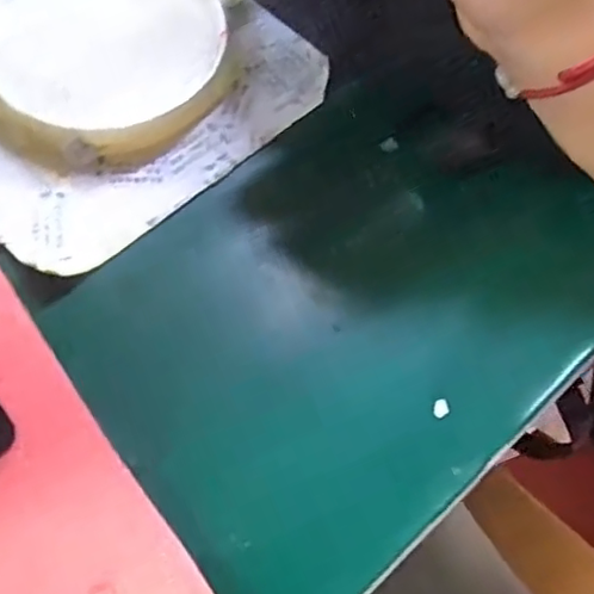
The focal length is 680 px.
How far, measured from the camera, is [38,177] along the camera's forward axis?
11.99 inches

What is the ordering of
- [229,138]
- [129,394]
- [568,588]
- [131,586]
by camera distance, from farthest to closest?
1. [568,588]
2. [229,138]
3. [129,394]
4. [131,586]

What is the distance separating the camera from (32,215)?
0.29 meters

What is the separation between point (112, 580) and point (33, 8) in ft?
0.87

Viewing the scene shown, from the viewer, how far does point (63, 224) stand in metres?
0.29

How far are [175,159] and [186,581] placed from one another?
183mm

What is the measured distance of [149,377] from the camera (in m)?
0.30

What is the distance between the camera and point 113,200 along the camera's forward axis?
0.30m

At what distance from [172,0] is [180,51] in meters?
0.04

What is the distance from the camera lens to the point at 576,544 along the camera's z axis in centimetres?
70.6

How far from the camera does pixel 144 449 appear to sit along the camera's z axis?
0.949ft

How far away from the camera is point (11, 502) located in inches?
9.34

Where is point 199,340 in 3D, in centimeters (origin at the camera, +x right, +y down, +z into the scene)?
(-4.5, 1.9, 30.9)

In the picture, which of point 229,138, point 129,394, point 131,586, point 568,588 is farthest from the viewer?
point 568,588

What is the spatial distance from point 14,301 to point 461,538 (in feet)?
1.36

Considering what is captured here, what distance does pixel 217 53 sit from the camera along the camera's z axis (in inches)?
12.64

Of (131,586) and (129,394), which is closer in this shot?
(131,586)

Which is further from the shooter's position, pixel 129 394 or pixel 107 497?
pixel 129 394

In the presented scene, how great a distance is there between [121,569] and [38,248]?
136 millimetres

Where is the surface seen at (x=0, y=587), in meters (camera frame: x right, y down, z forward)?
(-0.101, 0.099, 0.226)

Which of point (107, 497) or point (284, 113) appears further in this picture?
point (284, 113)

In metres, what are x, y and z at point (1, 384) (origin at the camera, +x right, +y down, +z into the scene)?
(-0.114, 0.034, 0.252)

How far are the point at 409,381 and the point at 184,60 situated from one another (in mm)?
182
